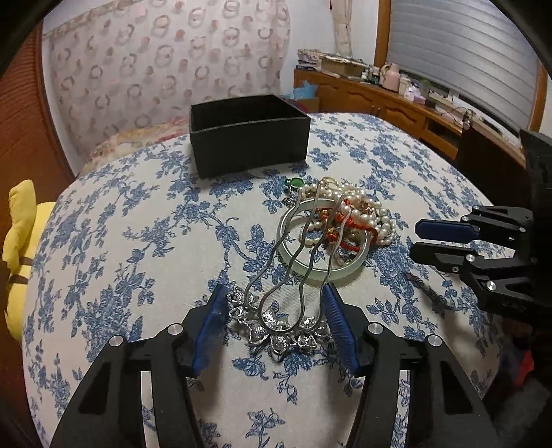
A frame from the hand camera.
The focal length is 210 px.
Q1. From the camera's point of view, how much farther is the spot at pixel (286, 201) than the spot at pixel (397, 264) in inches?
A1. The distance from the camera to the spot at pixel (286, 201) exceeds that to the spot at pixel (397, 264) by 1.7in.

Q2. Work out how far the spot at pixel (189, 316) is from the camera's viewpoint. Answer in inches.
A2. The distance between the lens and the spot at pixel (189, 316) is 3.4in.

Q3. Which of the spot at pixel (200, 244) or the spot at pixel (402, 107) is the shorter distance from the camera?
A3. From the camera's viewpoint, the closer of the spot at pixel (200, 244) and the spot at pixel (402, 107) is the spot at pixel (200, 244).

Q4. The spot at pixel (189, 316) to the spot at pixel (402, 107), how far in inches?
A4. The straight-line distance between the spot at pixel (189, 316) and the spot at pixel (402, 107) is 60.1in.

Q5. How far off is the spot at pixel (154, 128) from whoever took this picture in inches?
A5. The spot at pixel (154, 128) appears at a camera distance of 42.2in.

